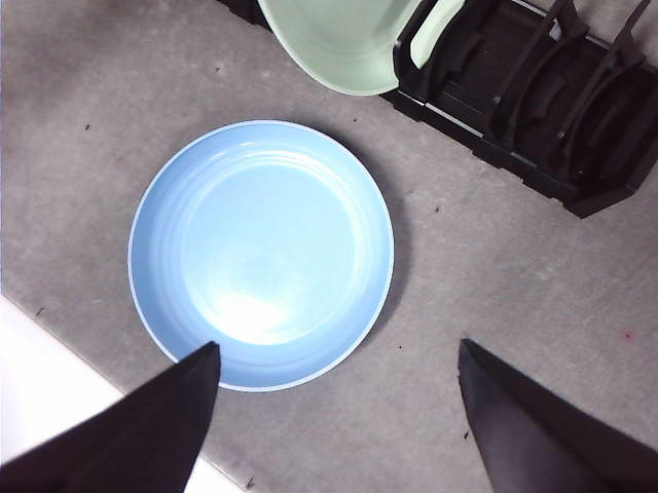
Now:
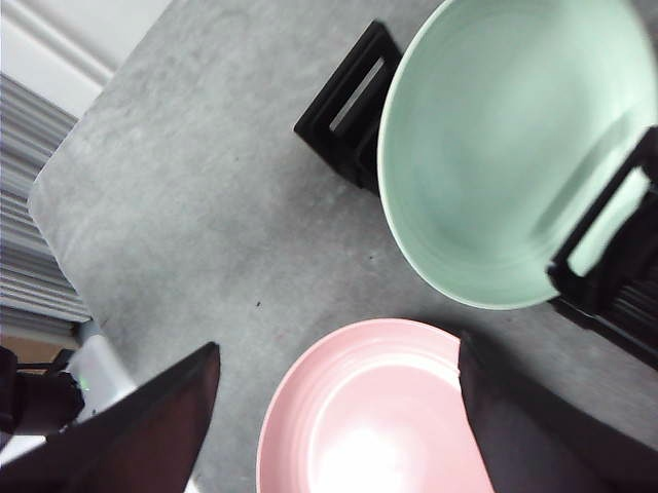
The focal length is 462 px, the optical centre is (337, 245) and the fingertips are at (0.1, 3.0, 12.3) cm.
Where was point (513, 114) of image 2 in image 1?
out of view
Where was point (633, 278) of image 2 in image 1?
[456, 73]
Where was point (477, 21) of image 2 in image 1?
out of view
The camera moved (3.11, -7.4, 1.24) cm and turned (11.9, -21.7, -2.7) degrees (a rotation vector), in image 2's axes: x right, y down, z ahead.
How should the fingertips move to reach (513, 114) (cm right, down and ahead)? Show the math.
In image 1: out of view, so can't triangulate
Depth ~ 29.3 cm
Right of the camera = (x - centre x) * depth / focal length = (513 - 337) * 29.3 / 462 = 11.2 cm
Down from the camera = (y - centre y) * depth / focal length = (114 - 245) * 29.3 / 462 = -8.3 cm
From the fingertips = (right, down, depth) - fingertips = (11.2, -8.3, 29.3) - (0.1, 3.0, 12.3) = (11.1, -11.3, 17.0) cm
Between the fingers? no
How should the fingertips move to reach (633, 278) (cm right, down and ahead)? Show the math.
In image 1: (456, 73)
Lens distortion: small
Without the rotation = (456, 73) rotated by (-11.9, 21.7, 2.7) degrees = (668, 165)
Shift in y = 165 - 278 = -113 px
Pixels from centre = 165 - 245 = -80 px
Depth = (focal length * move down - pixels from centre * move ahead) / shift = (462 * (-7.4) - (-80) * 1.24) / (-113) = (-3418.8 - (-99.2)) / (-113) = -3319.6 / (-113) = 29.4 cm
Right of the camera = (x - centre x) * depth / focal length = (633 - 337) * 29.4 / 462 = 18.8 cm
Down from the camera = (y - centre y) * depth / focal length = (278 - 245) * 29.4 / 462 = 2.1 cm
From the fingertips = (right, down, depth) - fingertips = (18.8, 2.1, 29.4) - (0.1, 3.0, 12.3) = (18.7, -0.9, 17.1) cm
Between the fingers? no
